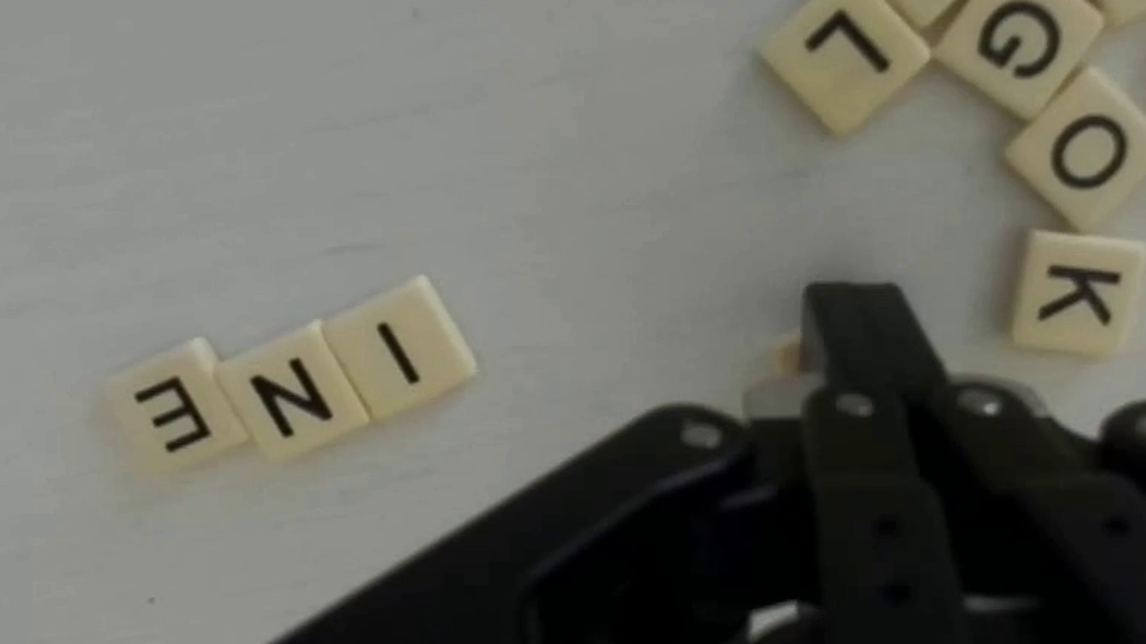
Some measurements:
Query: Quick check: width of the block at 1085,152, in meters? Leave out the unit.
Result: 0.018
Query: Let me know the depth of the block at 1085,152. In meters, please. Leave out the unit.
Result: 0.164
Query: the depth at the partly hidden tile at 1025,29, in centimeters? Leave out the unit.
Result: 15.9
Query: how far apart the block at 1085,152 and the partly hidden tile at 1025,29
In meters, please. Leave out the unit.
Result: 0.021
